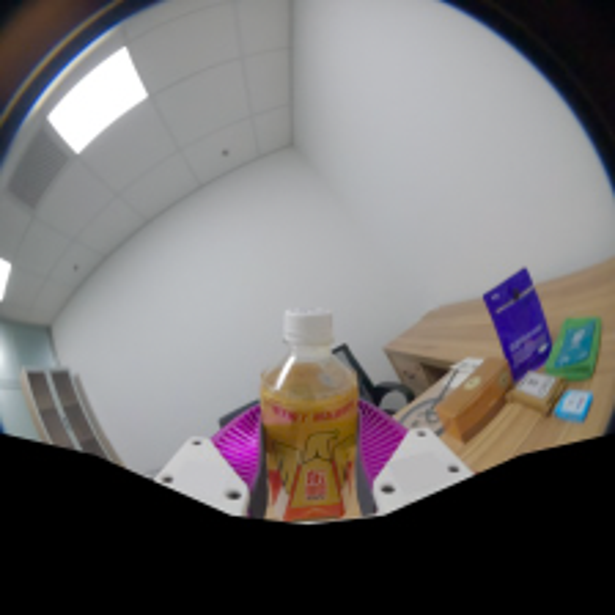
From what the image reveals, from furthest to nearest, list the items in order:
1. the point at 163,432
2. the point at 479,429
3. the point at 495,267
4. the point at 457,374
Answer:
the point at 163,432
the point at 495,267
the point at 457,374
the point at 479,429

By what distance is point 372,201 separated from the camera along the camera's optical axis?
1.41 meters

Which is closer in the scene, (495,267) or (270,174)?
(495,267)

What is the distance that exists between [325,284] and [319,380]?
1.61 metres

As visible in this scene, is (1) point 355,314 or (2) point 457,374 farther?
(1) point 355,314

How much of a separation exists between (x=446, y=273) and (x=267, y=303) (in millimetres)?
1166

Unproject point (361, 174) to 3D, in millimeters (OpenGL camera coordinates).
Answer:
(324, 823, -1312)

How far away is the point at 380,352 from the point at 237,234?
1.37 m

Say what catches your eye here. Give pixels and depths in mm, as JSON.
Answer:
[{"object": "upright drink bottle", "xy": [308, 435], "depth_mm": 97}]

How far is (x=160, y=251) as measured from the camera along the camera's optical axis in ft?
5.48

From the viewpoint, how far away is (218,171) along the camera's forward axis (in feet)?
5.60

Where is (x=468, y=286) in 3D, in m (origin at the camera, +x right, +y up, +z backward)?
(0.814, 0.099, -1.029)

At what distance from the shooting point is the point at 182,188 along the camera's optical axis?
161.8 centimetres

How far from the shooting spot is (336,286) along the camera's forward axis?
5.565 feet

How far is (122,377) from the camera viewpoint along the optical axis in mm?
1513

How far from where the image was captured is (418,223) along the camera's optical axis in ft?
3.72

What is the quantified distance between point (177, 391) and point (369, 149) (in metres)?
2.07

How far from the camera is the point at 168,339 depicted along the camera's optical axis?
1588 millimetres
